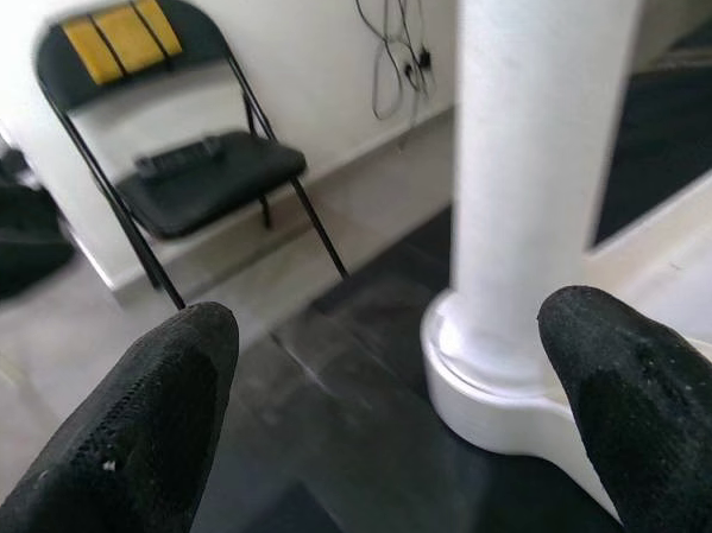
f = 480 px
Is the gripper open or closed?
It is open.

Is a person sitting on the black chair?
No, nobody is.

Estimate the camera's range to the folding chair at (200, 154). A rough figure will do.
1090 mm

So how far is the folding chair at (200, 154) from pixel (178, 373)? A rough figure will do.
1099 mm

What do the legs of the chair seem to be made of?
They seem to be made of metal tubing.

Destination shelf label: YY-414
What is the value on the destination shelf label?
YY-414

